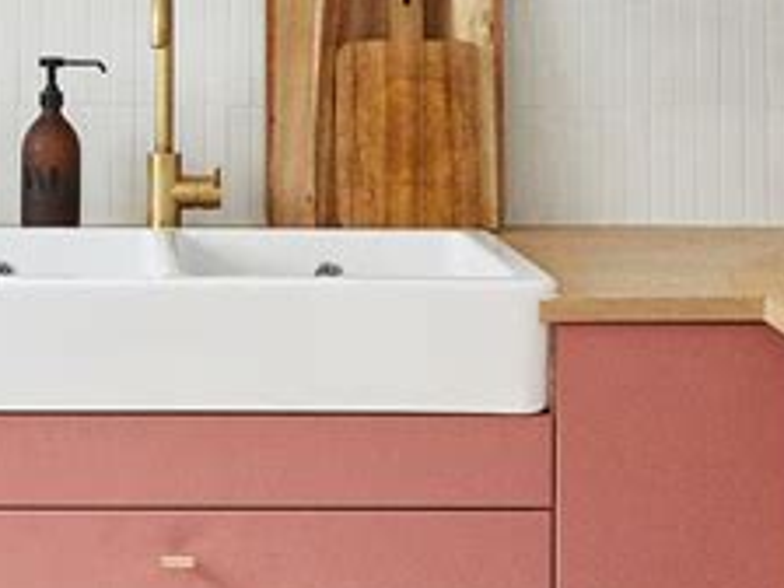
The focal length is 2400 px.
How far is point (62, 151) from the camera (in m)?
2.891
